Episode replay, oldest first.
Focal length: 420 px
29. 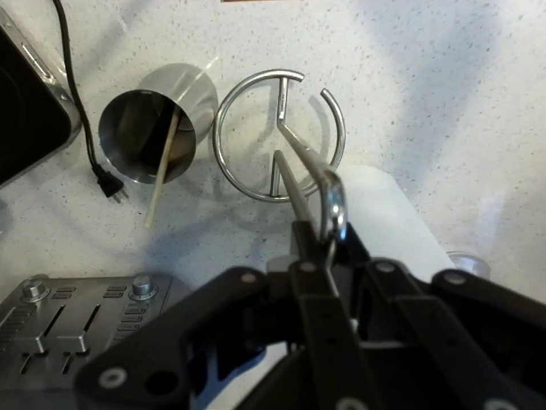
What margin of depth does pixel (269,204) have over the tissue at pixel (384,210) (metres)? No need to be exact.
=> Approx. 0.14 metres
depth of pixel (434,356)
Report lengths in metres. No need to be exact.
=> Approx. 0.09 metres
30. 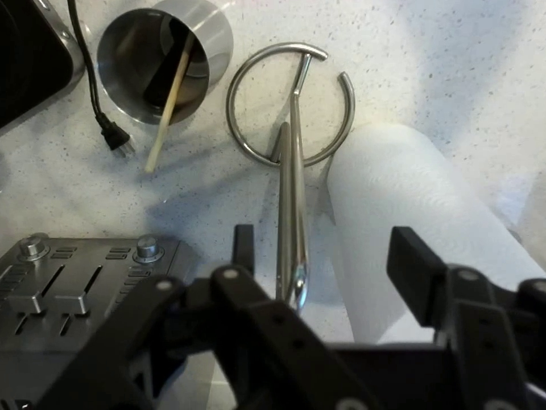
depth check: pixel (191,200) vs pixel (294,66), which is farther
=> Pixel (191,200)
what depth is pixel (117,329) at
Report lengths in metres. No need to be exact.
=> Approx. 0.10 metres
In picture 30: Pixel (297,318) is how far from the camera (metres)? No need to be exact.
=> Approx. 0.10 metres
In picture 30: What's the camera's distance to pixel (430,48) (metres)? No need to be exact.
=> Approx. 0.44 metres
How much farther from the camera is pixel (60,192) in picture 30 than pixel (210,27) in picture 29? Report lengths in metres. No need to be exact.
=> 0.08 metres
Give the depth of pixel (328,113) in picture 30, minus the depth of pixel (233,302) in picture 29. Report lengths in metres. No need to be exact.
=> 0.36 metres
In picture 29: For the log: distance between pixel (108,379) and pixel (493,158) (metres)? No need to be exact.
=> Approx. 0.54 metres
